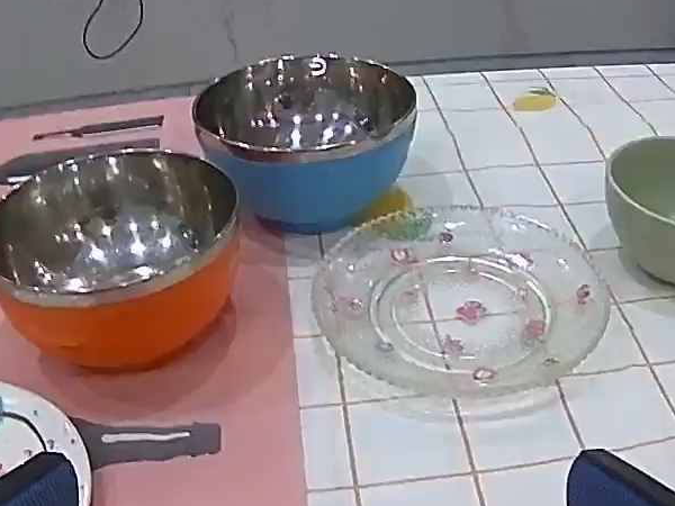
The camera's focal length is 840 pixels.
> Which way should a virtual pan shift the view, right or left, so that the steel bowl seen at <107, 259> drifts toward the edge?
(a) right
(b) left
(a) right
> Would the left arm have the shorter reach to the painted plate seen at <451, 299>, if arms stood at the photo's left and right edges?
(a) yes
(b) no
(b) no
